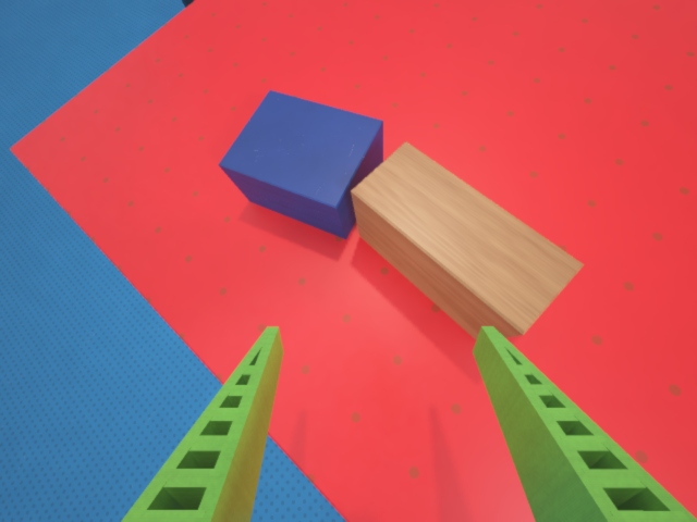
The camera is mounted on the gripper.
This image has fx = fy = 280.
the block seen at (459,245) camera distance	134 millimeters
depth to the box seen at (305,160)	178 millimeters
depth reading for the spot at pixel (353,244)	208 millimeters
